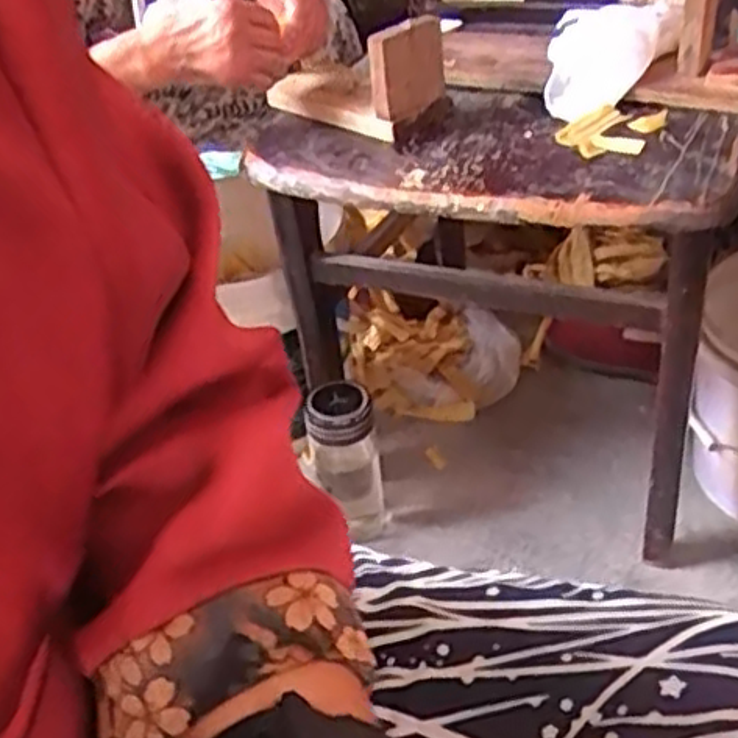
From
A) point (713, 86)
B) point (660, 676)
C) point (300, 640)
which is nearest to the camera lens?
point (300, 640)

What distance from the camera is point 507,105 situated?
824 millimetres

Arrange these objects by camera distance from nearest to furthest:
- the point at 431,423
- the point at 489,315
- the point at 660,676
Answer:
the point at 660,676, the point at 431,423, the point at 489,315

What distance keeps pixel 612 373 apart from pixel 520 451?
192 mm

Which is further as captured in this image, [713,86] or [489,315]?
[489,315]

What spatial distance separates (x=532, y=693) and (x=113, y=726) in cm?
14.3

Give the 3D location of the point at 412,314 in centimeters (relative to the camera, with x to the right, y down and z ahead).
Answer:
(5.9, -7.4, 125.5)

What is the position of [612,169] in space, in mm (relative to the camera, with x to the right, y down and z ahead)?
(187, -154, 707)

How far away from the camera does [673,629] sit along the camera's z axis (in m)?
0.32

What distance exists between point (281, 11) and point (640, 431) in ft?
2.03

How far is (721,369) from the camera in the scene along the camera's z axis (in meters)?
0.87

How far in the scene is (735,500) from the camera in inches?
37.28

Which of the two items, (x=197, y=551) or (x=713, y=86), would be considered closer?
(x=197, y=551)

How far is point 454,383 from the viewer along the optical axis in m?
1.16

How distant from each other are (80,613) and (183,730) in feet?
0.25

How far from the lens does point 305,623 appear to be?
0.25 meters

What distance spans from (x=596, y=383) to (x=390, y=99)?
1.703 ft

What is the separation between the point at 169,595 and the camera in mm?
252

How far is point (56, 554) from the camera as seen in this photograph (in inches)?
9.93

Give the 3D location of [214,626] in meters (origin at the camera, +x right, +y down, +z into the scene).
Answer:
(-0.040, 0.067, 0.245)

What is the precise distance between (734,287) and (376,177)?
1.573ft

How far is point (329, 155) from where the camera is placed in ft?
2.56

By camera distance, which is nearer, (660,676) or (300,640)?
(300,640)
